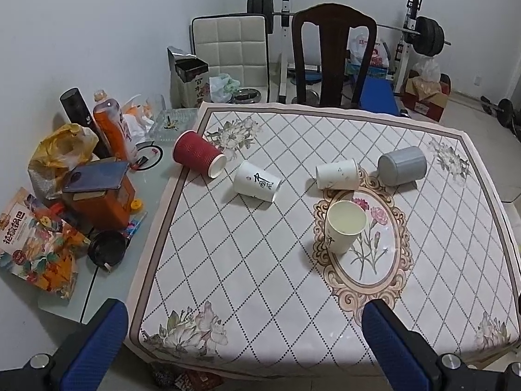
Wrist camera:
1. Looking at a see-through print of this image from the printed side, is the small white cup seen at x=345, y=217 to the left or right of the red ribbed cup seen at x=193, y=152? Answer in JSON.
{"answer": "right"}
2. If this image were rotated 180 degrees, on which side of the small white cup seen at x=345, y=217 would the red ribbed cup seen at x=193, y=152 be, left or right? Answer in JSON.
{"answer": "right"}
